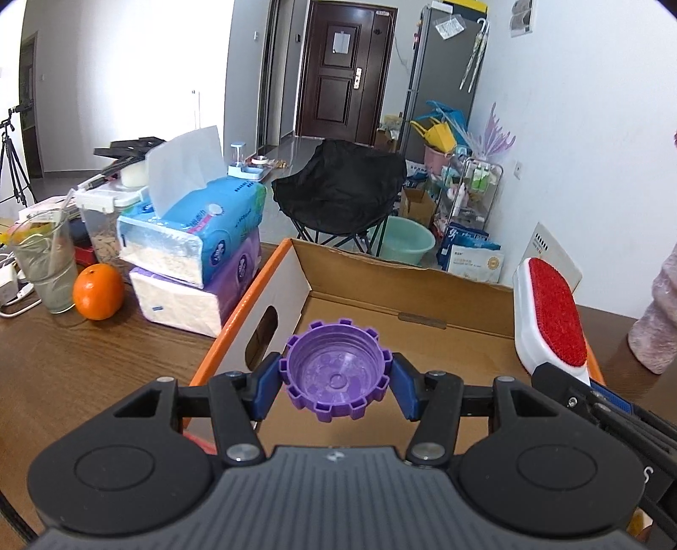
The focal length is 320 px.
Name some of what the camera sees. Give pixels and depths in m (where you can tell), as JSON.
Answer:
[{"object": "open cardboard box", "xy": [405, 291], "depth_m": 0.335}, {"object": "food container", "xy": [101, 220], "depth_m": 0.279}, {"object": "box stand stacked tissue packs", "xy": [198, 250], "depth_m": 0.233}, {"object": "glass", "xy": [44, 262]}, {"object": "brown table", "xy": [85, 360], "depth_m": 0.237}, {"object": "purple ribbed cap", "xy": [336, 370], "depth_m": 0.151}]

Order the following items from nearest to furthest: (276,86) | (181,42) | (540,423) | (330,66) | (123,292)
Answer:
1. (540,423)
2. (123,292)
3. (181,42)
4. (276,86)
5. (330,66)

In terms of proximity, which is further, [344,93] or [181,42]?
[344,93]

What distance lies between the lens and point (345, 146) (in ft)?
4.830

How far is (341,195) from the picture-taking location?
148.2cm

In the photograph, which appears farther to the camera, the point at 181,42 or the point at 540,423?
the point at 181,42

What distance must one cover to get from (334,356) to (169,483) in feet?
0.381

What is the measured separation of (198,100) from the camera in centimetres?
203.8

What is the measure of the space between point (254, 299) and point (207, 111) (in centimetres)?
250.2

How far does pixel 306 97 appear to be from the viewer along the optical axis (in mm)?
3847

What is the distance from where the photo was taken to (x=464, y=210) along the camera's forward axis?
1772 mm

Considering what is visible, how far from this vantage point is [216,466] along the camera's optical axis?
5.6 centimetres

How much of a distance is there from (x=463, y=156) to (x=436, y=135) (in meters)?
0.412

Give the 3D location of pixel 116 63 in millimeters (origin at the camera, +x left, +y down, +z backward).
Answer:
(2003, -1983, -1796)

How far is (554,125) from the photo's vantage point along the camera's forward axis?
41.69 inches

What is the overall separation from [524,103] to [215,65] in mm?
2155

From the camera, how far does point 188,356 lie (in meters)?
0.272

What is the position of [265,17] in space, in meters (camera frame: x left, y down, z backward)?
(0.691, -2.534, -2.164)
